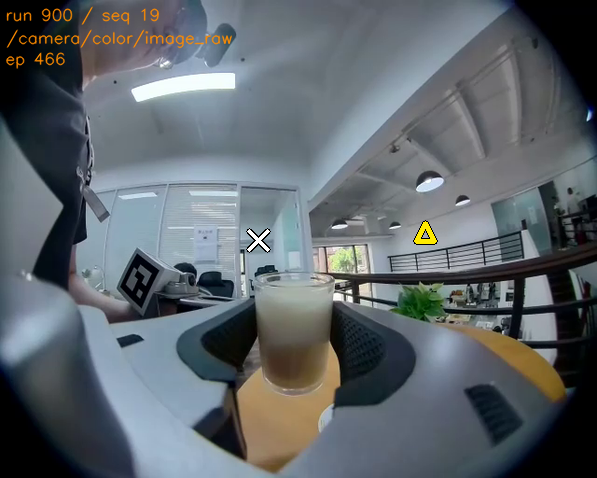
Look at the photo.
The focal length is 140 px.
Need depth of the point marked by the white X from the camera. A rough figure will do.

505 cm.

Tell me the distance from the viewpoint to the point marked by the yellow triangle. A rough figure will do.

481 cm.

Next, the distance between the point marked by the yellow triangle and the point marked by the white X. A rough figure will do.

703 cm.

